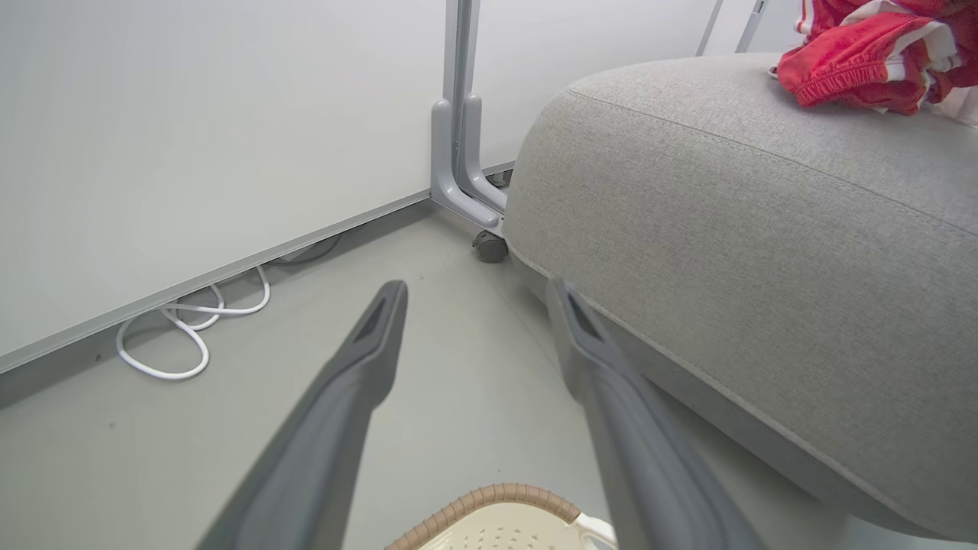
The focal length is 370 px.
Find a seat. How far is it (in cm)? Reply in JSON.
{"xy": [726, 230], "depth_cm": 31.5}
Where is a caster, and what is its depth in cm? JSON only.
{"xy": [491, 247], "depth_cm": 68.2}
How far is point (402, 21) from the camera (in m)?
0.512
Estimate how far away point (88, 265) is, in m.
0.381
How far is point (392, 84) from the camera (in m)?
0.551
